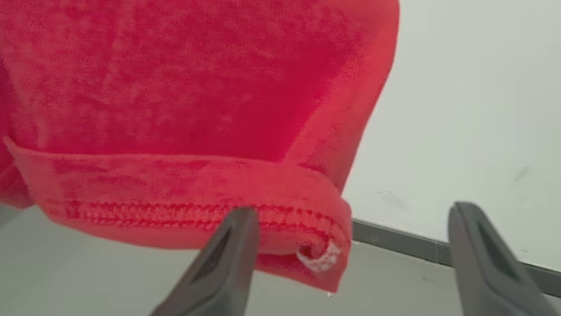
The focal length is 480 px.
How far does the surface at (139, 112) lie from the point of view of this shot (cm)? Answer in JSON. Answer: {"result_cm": 14.6}
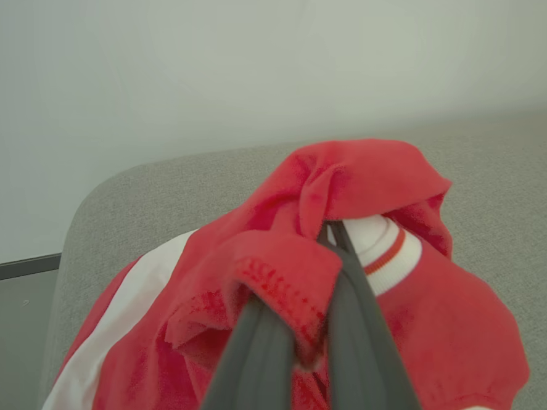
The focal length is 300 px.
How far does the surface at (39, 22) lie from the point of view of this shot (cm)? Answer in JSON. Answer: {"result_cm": 30.4}
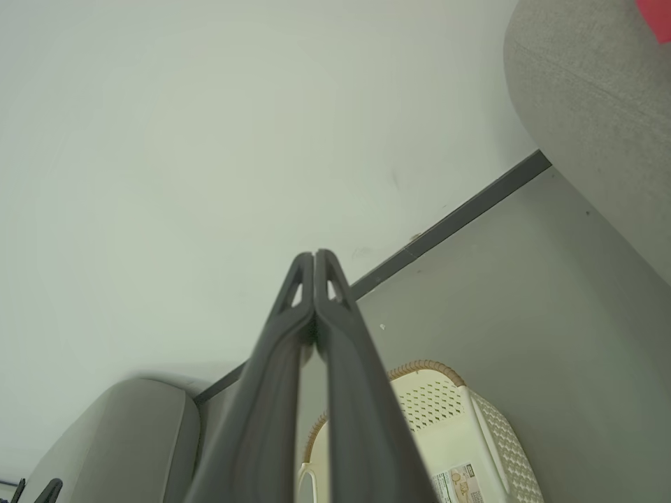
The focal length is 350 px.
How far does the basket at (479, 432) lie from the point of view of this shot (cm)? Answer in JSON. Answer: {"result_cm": 35.0}
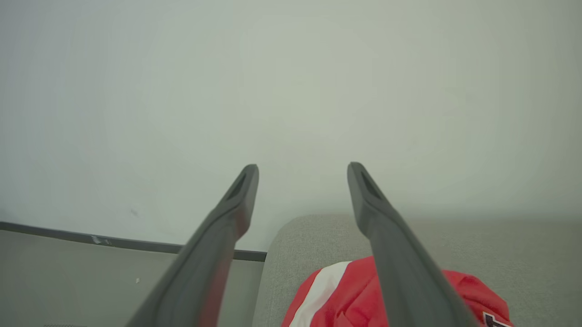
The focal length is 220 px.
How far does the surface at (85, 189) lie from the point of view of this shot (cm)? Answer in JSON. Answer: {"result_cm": 64.9}
